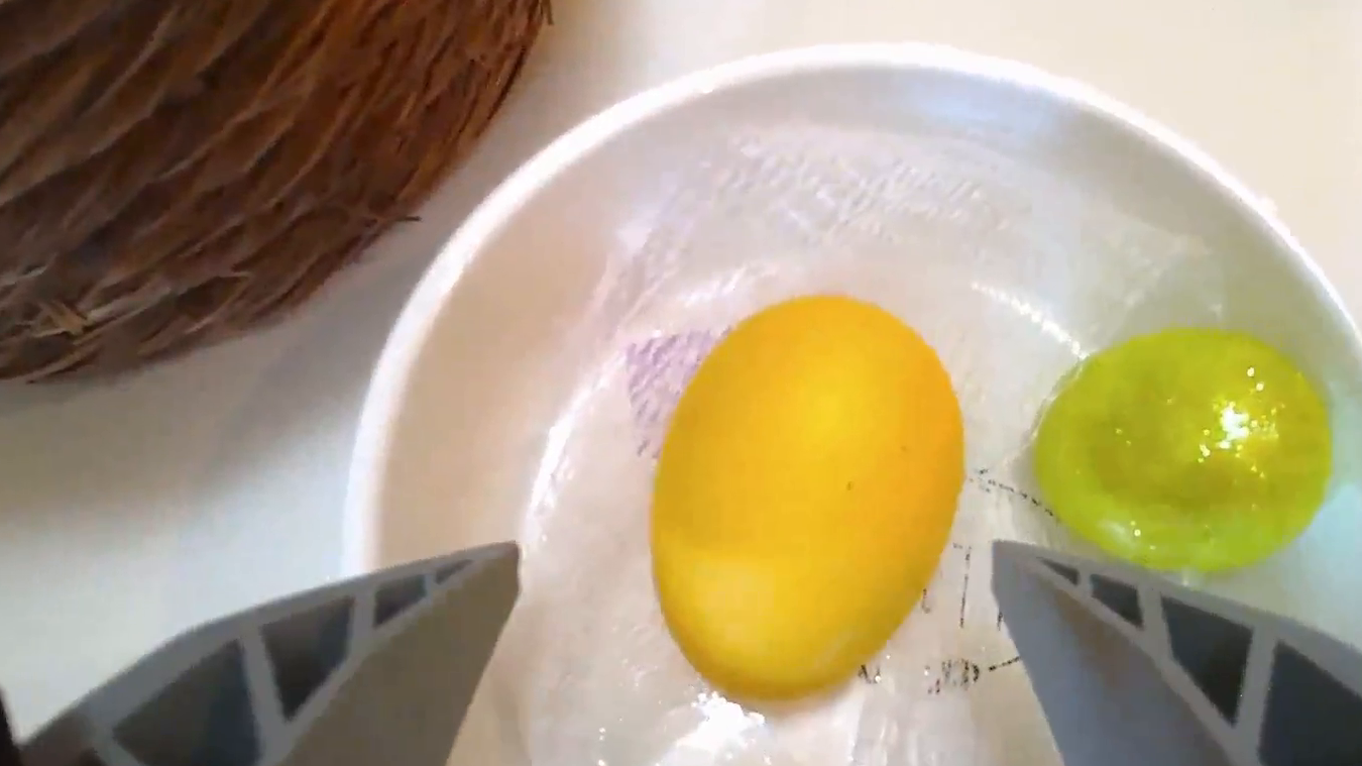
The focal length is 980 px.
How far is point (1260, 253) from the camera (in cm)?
13.8
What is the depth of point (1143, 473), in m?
0.129
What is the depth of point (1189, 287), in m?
0.148
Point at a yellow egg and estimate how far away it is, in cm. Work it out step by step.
Location: (814, 436)
Edges: (756, 700), (851, 298)
Span in pixels = sqrt((851 - 756)^2 + (700 - 298)^2) = 413 px
Physical span: about 5.4 cm
Distance = focal length * physical span / span in pixels = 980 * 5.4 / 413 = 12.8 cm
